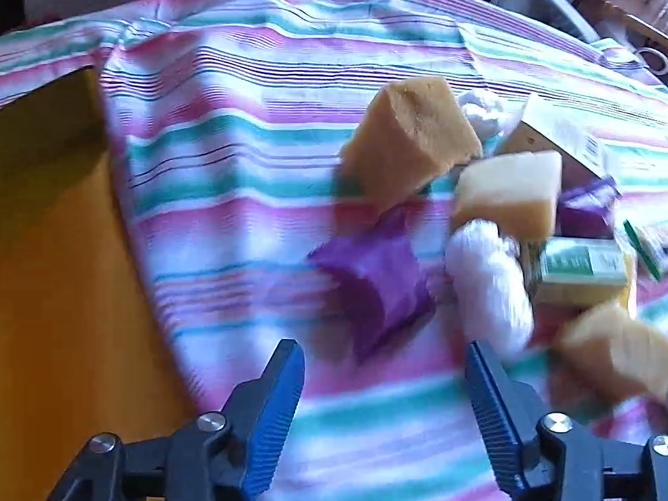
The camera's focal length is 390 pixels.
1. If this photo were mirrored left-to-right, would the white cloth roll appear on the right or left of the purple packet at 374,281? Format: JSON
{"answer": "left"}
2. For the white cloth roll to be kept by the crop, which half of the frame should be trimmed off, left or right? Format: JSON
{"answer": "left"}
